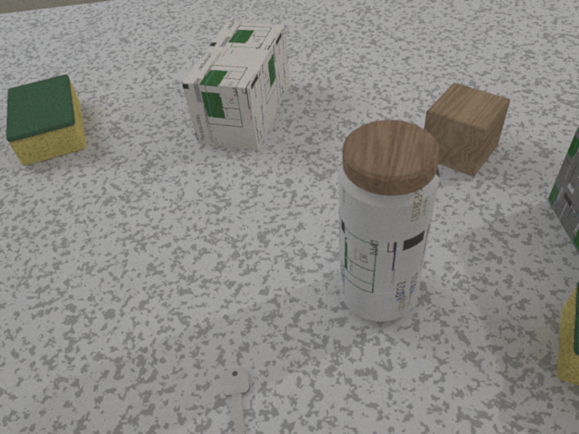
* **camera range to the box located at column 238, row 85:** 0.477 m
* **camera range to the sponge located at column 44, row 120:** 0.529 m
* **camera range to the jar located at column 385, row 215:** 0.288 m
* **camera range to the spot at pixel column 181, row 411:** 0.341 m
* **camera range to the block located at column 466, row 126:** 0.444 m
* **camera range to the spot at pixel column 183, row 83:** 0.489 m
